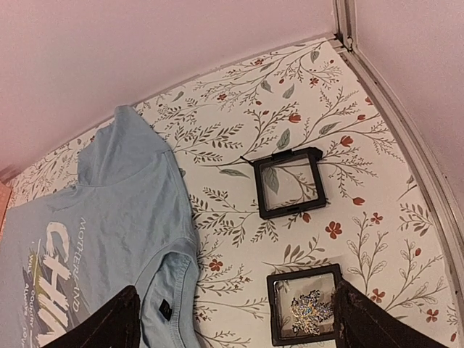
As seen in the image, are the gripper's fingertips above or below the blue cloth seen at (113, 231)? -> Below.
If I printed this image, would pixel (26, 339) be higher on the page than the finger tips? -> Nope.
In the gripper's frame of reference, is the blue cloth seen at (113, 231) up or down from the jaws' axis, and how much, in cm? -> 12.6cm down.
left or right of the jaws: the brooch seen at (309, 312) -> Right.
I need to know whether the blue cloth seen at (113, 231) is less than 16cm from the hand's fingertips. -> Nope.
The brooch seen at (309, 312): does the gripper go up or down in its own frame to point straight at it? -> Down.
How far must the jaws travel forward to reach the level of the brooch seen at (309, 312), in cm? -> Approximately 5.6cm.
